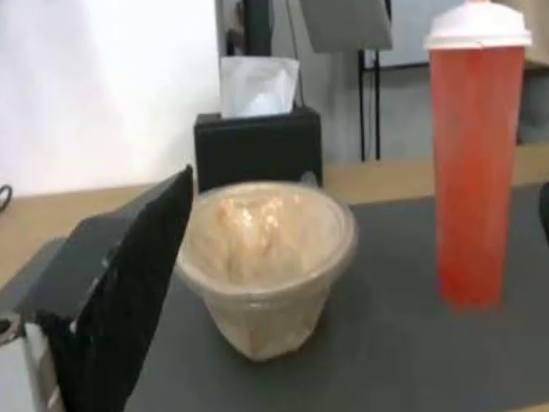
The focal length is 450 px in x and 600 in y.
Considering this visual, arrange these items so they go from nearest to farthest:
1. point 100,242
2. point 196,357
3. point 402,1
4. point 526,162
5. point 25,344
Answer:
1. point 25,344
2. point 100,242
3. point 196,357
4. point 526,162
5. point 402,1

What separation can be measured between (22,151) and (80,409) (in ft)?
2.779

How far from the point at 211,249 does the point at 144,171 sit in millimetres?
478

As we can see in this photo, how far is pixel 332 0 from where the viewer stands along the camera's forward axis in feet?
6.104

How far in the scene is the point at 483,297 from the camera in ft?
1.221

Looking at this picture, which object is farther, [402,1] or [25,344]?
[402,1]

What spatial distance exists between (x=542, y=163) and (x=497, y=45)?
0.544 meters

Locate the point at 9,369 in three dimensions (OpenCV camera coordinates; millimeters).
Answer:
(-40, 19, 73)

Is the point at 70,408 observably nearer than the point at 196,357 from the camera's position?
Yes

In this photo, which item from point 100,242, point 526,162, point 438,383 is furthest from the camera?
point 526,162

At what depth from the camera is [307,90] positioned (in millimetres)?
2860

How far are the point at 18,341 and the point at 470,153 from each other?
1.092 feet

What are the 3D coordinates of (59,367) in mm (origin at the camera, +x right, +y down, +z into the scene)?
(-37, 21, 83)

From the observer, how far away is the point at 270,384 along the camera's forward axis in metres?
0.327

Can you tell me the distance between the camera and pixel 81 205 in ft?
2.483

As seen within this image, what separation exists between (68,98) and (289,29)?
206.6cm

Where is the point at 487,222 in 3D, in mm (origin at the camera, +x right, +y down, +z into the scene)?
(177, 10, 354)

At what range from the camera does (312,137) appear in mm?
701

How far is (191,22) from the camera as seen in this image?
0.808 meters

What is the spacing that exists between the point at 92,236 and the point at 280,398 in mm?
237

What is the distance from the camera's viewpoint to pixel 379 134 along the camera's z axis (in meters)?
2.663

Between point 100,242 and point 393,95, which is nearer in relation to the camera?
point 100,242

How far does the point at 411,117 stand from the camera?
289.4 centimetres
